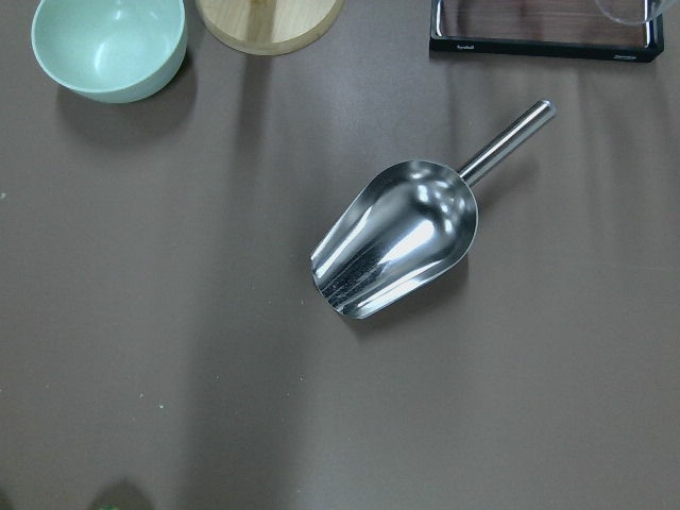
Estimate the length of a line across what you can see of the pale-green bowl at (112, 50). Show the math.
Physical span ~ 12.8 cm
Opposite edges: (34, 51), (185, 51)
Span in the image = 185 - 34 = 151 px
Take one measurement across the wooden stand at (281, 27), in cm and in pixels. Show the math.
Physical span ~ 11.7 cm
Opposite edges: (207, 27), (328, 27)
Span in the image = 328 - 207 = 121 px
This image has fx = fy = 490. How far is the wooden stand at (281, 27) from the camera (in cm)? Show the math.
Distance = focal length * physical span / span in the image = 490 * 11.7 / 121 = 47.4 cm
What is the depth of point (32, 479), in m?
0.398
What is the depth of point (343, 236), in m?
0.408
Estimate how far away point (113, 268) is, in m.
0.434
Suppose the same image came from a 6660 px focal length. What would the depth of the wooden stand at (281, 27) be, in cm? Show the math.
Distance = focal length * physical span / span in the image = 6660 * 11.7 / 121 = 644.0 cm
